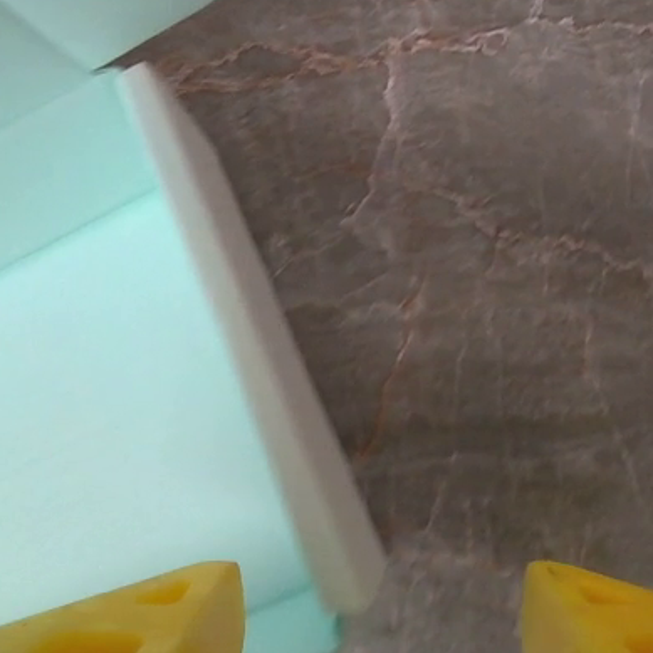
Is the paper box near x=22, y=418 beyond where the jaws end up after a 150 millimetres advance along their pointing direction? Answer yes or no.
No.
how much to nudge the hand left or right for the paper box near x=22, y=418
Left by 8.7 centimetres.
